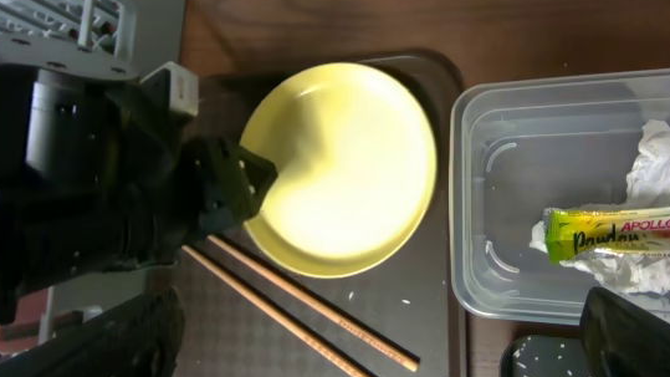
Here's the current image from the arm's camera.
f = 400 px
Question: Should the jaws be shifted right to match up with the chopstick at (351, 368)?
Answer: No.

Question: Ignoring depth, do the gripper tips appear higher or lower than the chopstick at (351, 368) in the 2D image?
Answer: Higher.

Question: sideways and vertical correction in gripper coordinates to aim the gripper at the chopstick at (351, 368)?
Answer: Left: 0.022 m, then down: 0.214 m.

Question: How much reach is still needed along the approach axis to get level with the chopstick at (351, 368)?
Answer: 0.164 m.

